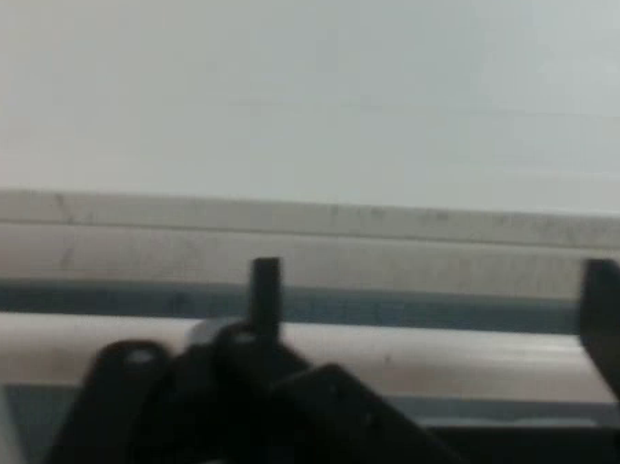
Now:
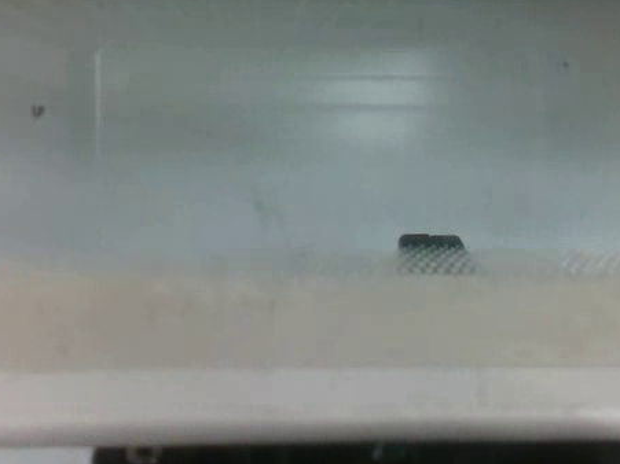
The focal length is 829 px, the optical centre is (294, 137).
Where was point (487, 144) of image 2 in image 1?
out of view
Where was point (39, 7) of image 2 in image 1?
out of view
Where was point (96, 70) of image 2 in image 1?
out of view
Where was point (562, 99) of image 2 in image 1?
out of view
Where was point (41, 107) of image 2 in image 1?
out of view
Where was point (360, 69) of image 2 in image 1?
out of view
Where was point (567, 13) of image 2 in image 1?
out of view
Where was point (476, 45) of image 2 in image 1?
out of view
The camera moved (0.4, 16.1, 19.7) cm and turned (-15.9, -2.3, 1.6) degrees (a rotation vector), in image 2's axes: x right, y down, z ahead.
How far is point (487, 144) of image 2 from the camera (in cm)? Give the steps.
In image 1: out of view, so can't triangulate
Estimated depth ≈ 32.9 cm
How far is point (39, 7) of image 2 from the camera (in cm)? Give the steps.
In image 1: out of view, so can't triangulate
Estimated depth ≈ 35.4 cm
